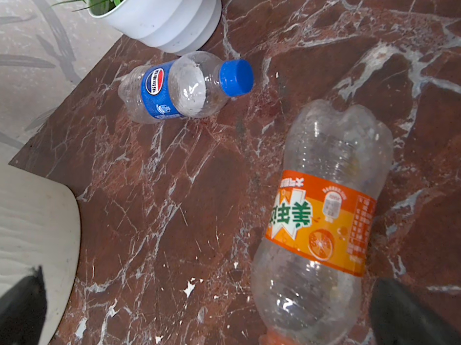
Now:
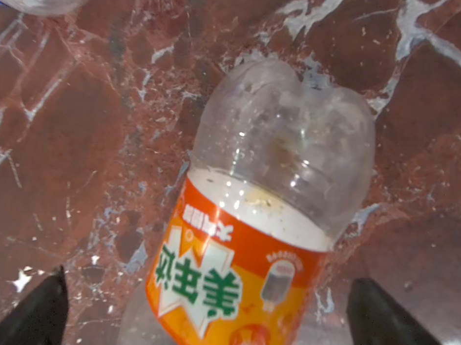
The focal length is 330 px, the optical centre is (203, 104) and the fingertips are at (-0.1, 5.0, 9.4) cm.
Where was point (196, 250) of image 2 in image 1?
[287, 197]
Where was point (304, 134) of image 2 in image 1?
[341, 129]
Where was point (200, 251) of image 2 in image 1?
[289, 196]
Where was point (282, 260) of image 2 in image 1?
[332, 191]
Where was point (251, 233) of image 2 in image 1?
[313, 179]
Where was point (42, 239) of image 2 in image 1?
[201, 257]
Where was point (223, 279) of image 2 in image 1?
[301, 206]
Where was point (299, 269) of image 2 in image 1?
[344, 198]
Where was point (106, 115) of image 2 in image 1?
[237, 170]
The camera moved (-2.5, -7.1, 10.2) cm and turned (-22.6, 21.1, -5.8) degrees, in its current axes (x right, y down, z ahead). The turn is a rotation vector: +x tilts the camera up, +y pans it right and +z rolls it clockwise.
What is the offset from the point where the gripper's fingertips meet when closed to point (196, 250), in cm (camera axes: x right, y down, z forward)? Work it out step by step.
In image 1: (287, 197)
Lens distortion: small
Without the rotation = (287, 197) rotated by (22.6, -21.1, 5.8) degrees = (159, 64)
Disparity in y = 64 - 250 = -186 px
Pixels from centre = 64 - 104 = -40 px
Depth = (focal length * move down - pixels from centre * move ahead) / disparity = (330 * (-7.1) - (-40) * 10.2) / (-186) = (-2343 - (-408)) / (-186) = -1935 / (-186) = 10.4 cm
Right of the camera: about -0.2 cm
Down from the camera: about 4.3 cm
From the fingertips = (right, down, depth) - fingertips = (-0.2, 4.3, 10.4) - (-0.1, 5.0, 9.4) = (-0.1, -0.7, 1.0) cm
Is that point where the fingertips would close? maybe
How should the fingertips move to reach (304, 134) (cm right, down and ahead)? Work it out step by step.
In image 1: (341, 129)
Lens distortion: small
Without the rotation = (341, 129) rotated by (22.6, -21.1, 5.8) degrees = (217, 5)
Disparity in y = 5 - 134 = -129 px
Pixels from centre = 5 - 104 = -99 px
Depth = (focal length * move down - pixels from centre * move ahead) / disparity = (330 * (-7.1) - (-99) * 10.2) / (-129) = (-2343 - (-1009.8)) / (-129) = -1333.2 / (-129) = 10.3 cm
Right of the camera = (x - centre x) * depth / focal length = (304 - 203) * 10.3 / 330 = 3.2 cm
Down from the camera = (y - centre y) * depth / focal length = (134 - 104) * 10.3 / 330 = 0.9 cm
From the fingertips = (right, down, depth) - fingertips = (3.2, 0.9, 10.3) - (-0.1, 5.0, 9.4) = (3.3, -4.1, 0.9) cm
Is that point where the fingertips would close? no
